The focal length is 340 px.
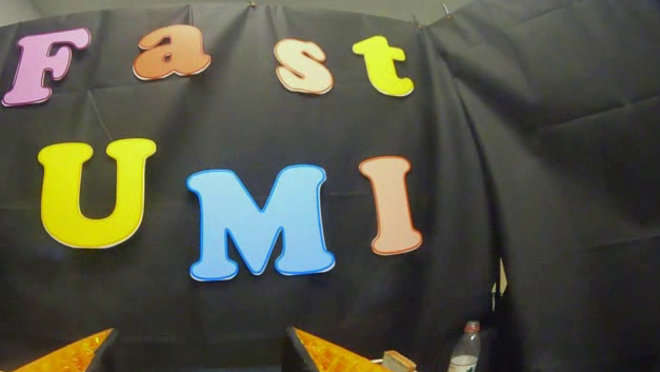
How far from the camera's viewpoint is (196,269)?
2.288ft

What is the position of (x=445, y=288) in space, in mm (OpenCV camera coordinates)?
(366, 328, 923)

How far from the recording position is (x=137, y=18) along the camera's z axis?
2.610 feet

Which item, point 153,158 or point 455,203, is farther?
point 455,203

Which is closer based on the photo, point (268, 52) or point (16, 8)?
point (268, 52)

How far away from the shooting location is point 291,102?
0.896 m

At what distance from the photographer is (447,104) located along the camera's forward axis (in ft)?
3.372

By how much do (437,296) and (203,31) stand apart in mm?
1123

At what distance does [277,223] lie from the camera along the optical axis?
795mm

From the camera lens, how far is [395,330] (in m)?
0.868

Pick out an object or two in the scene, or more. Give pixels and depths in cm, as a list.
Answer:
- food (398, 363): 51.4 cm

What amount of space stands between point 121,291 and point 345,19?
118.8cm

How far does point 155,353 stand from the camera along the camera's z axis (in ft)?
2.013

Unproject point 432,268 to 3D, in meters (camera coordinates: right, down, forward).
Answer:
(0.314, 0.261, 0.936)

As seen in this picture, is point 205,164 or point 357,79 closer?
point 205,164

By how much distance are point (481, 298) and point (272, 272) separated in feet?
2.131

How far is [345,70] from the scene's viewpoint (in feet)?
3.276

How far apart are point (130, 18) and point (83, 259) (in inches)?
32.64
